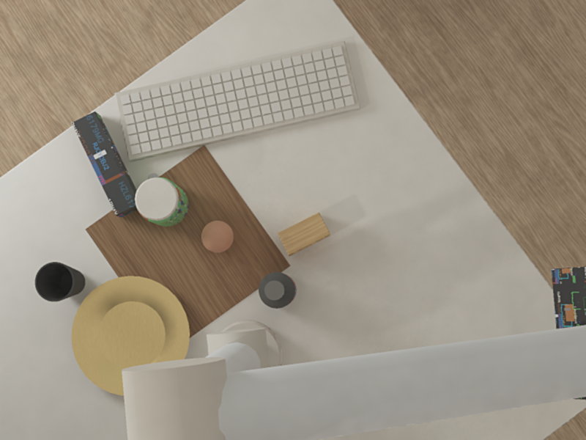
Operator: Camera-to-bottle at (277,290) range? Report lengths in m.
Robot: approx. 1.29 metres
Operator: Camera-to-jar at (161,202) range? Report lengths in m.
Robot: approx. 1.42 metres
Operator: Camera-to-box at (106,163) range? Report lengths in m.
Robot: approx. 1.50 metres
Operator: Camera-to-cup at (58,281) range? Report lengths in m.
Robot: approx. 1.52 metres
Operator: Camera-to-surface at (163,292) range? Report lengths in m.
Robot: approx. 1.51 metres
Operator: Camera-to-surface at (368,364) range? Report lengths in m.
Robot: approx. 0.79 metres
